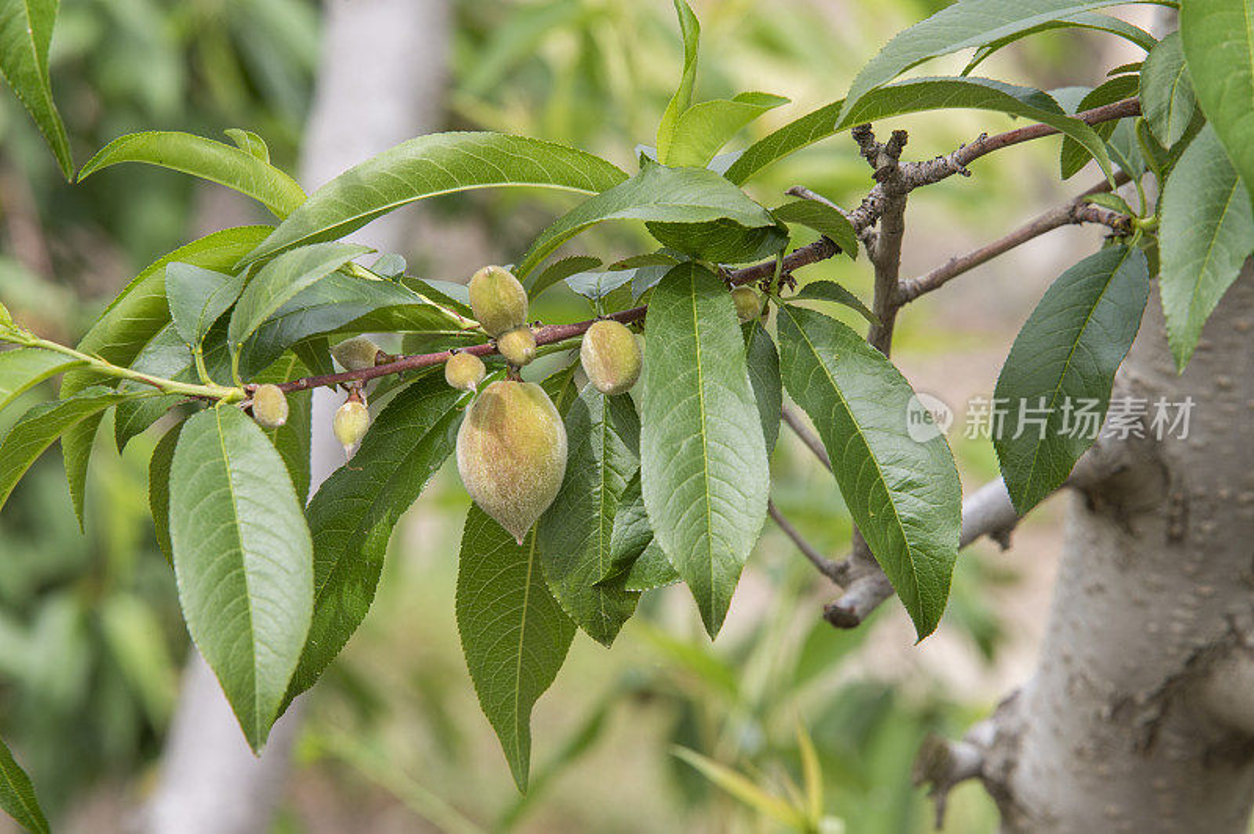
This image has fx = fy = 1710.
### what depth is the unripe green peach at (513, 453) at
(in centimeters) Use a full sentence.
The camera sees the unripe green peach at (513, 453) at a depth of 42.9 centimetres.

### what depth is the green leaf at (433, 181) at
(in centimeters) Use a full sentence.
The camera sees the green leaf at (433, 181) at a depth of 42.7 centimetres.

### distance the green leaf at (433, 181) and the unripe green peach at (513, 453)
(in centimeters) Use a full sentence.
As the crow flies, the green leaf at (433, 181) to the unripe green peach at (513, 453) is 7.1 centimetres.

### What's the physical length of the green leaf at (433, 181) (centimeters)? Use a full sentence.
The longest side of the green leaf at (433, 181) is approximately 9.4 centimetres.

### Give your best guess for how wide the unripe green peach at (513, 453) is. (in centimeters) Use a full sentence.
A grasp on the unripe green peach at (513, 453) requires a jaw opening of about 2.7 centimetres.

